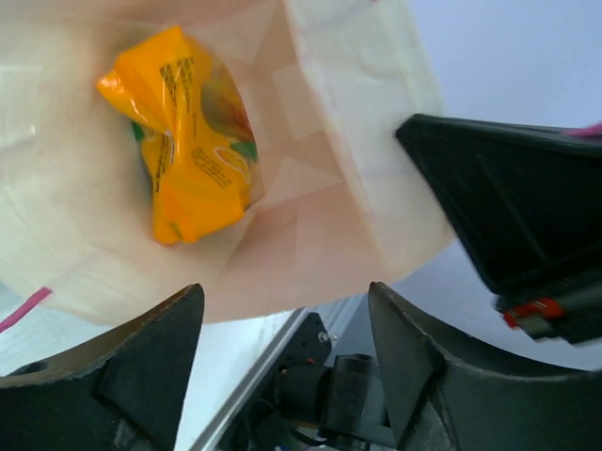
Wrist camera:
true distance the spot at x=117, y=88 to the spot at x=108, y=256 - 10.6 centimetres.
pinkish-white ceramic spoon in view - False.
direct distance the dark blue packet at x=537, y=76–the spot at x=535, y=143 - Not in frame.
large orange packet (x, y) - x=193, y=151
